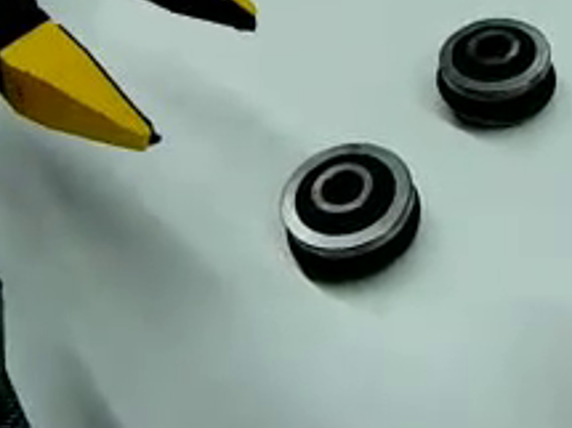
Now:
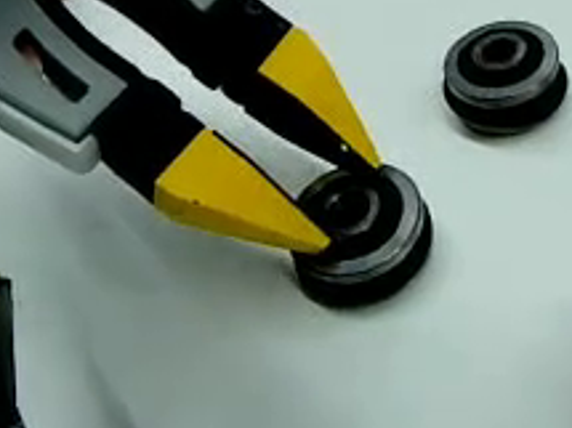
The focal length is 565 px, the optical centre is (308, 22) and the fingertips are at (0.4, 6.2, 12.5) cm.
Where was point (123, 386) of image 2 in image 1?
[106, 352]
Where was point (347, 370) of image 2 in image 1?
[331, 346]
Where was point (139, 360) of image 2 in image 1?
[122, 326]
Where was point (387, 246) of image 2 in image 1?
[377, 225]
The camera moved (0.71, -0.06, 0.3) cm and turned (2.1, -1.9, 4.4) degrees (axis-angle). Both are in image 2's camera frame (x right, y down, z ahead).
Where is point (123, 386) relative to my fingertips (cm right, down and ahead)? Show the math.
Same point in image 1: (106, 352)
Lens distortion: too large to triangulate
Depth by eye: about 14.5 cm
Right of the camera: about -5.9 cm
Down from the camera: about 11.6 cm
From the fingertips = (right, down, depth) - fingertips = (-5.9, 11.6, 14.5) - (0.4, 6.2, 12.5) = (-6.3, 5.4, 2.0) cm
Between the fingers? no
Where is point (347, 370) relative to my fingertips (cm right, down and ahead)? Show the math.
Same point in image 1: (331, 346)
Lens distortion: noticeable, but triangulation still works here
Without the rotation = (331, 346) rotated by (-2.1, 1.9, -4.4) degrees = (377, 371)
Disparity in x = 377 - 347 = 30 px
Pixels from centre = 377 - 308 = 69 px
Depth = (focal length * move right - pixels from centre * move ahead) / disparity = (565 * 0.71 - 69 * 0.3) / 30 = (401.15 - 20.7) / 30 = 380.45 / 30 = 12.7 cm
Right of the camera: about 1.0 cm
Down from the camera: about 9.1 cm
From the fingertips = (right, down, depth) - fingertips = (1.0, 9.1, 12.7) - (0.4, 6.2, 12.5) = (0.6, 2.9, 0.2) cm
Between the fingers? no
